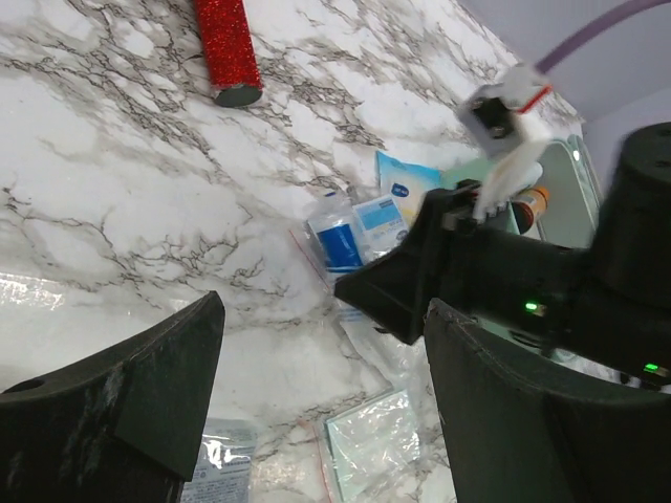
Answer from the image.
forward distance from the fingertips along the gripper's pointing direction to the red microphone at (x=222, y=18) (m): 0.272
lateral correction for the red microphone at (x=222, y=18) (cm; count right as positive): -8.5
